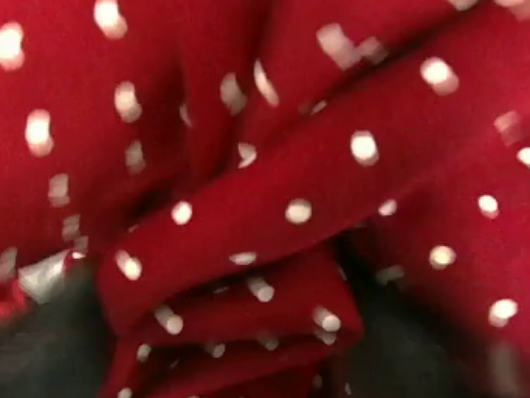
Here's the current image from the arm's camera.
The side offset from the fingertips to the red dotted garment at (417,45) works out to 3 cm right.
